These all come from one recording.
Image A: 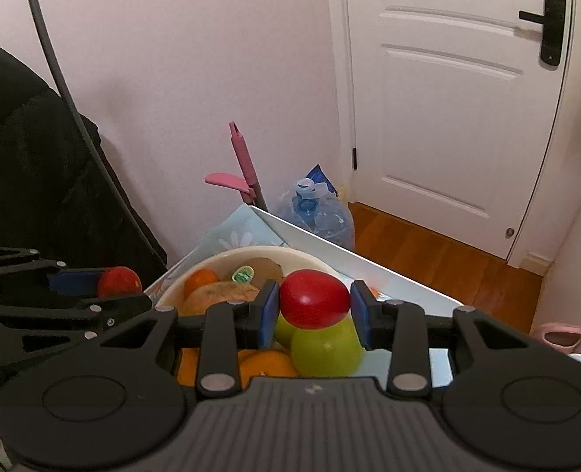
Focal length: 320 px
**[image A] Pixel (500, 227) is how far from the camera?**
Approximately 1105 millimetres

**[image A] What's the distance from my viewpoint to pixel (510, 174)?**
Approximately 941 millimetres

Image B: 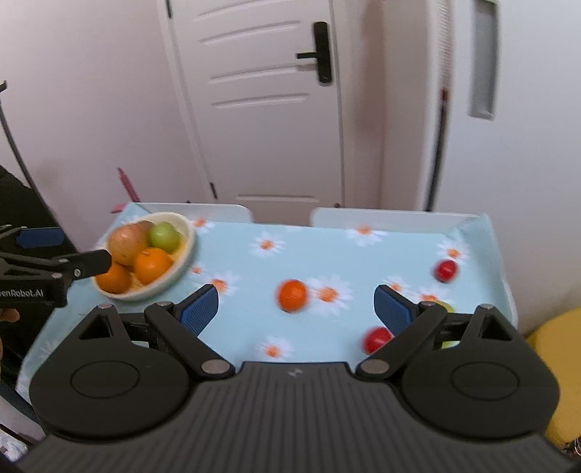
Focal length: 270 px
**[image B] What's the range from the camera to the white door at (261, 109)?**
Approximately 1215 millimetres

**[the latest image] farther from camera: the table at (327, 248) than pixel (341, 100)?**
No

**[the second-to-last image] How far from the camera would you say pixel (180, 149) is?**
Approximately 809 millimetres

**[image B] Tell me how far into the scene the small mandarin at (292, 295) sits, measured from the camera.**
Approximately 310 millimetres

